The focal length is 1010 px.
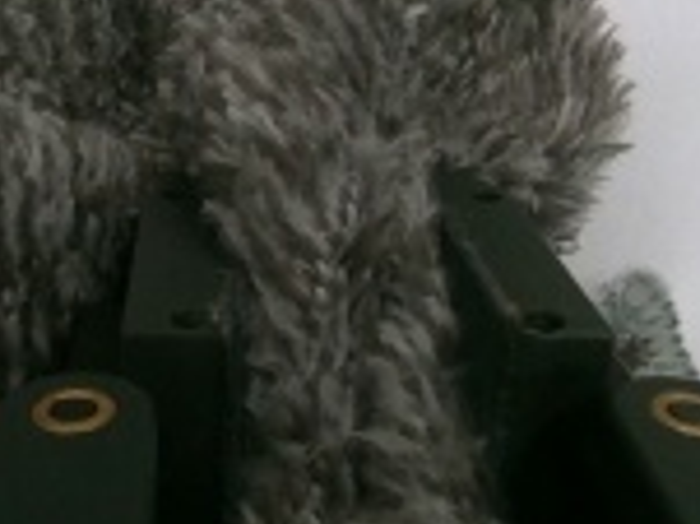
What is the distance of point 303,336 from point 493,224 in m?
0.02

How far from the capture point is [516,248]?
0.09 metres

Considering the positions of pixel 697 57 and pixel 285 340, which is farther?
pixel 697 57

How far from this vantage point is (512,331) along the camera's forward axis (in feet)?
0.25

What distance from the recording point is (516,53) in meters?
0.11

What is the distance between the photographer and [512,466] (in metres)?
0.08

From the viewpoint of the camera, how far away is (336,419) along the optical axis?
7.8 centimetres

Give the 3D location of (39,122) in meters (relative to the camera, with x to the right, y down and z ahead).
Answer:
(-0.029, -0.013, 0.089)

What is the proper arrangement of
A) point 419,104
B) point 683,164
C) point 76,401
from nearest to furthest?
point 76,401 < point 419,104 < point 683,164

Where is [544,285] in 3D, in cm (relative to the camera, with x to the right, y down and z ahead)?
(1.5, 0.2, 8.1)

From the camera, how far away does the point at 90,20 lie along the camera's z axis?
112mm

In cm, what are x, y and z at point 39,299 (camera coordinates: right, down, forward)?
(-2.8, 0.3, 8.8)

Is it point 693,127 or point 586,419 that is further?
point 693,127

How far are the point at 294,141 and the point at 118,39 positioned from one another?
3.9 centimetres

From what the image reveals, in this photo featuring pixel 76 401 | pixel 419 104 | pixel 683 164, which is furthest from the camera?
pixel 683 164

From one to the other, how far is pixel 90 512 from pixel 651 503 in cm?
3.5

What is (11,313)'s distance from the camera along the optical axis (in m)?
0.09

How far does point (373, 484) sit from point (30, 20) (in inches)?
2.51

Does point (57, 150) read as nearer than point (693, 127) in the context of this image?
Yes

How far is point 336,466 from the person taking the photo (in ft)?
0.25

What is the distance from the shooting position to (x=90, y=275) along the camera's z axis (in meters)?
0.09
